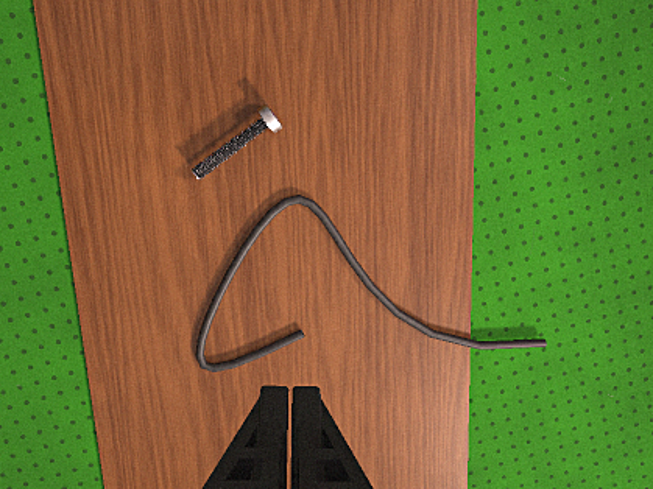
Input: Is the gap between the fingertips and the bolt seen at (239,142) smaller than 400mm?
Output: Yes.
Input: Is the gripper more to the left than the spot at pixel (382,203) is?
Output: Yes.
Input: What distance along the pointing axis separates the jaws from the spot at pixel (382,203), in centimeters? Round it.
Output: Around 17cm to go.
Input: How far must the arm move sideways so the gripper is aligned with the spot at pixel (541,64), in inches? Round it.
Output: Something like 5in to the right.
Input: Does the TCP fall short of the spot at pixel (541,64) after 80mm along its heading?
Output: Yes.
